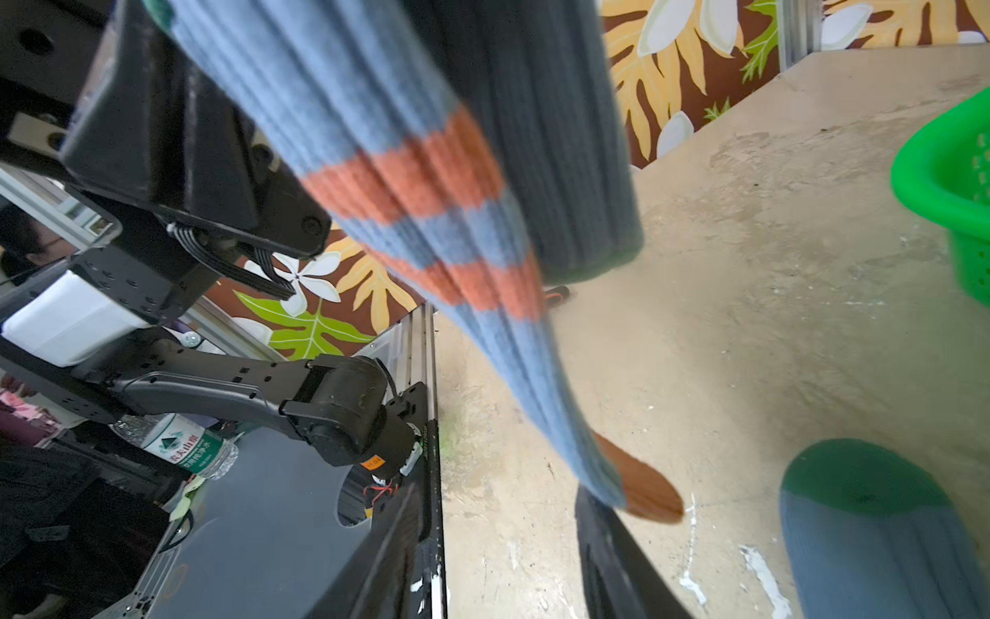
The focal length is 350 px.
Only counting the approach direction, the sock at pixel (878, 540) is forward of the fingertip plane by 5.4 cm.
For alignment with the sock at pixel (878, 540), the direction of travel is right.
